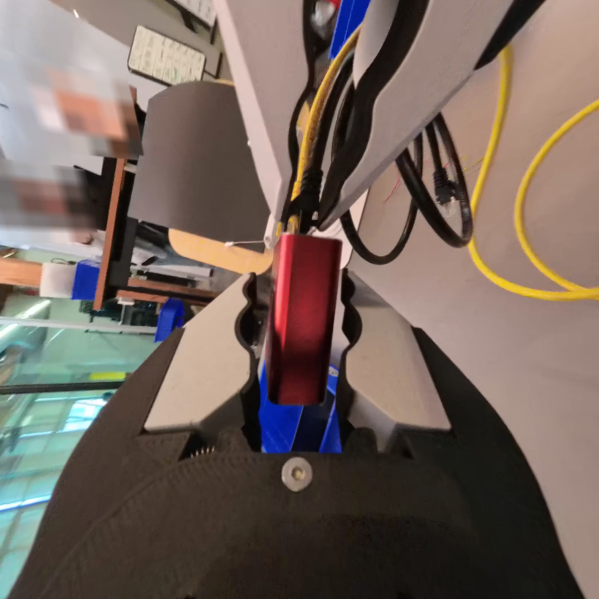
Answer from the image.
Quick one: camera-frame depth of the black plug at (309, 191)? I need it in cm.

Close to 10.1 centimetres.

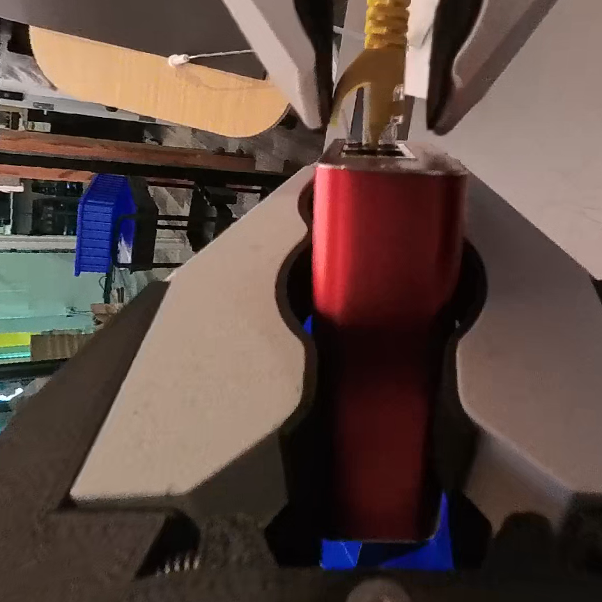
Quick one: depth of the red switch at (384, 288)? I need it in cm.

Close to 8.5 centimetres.

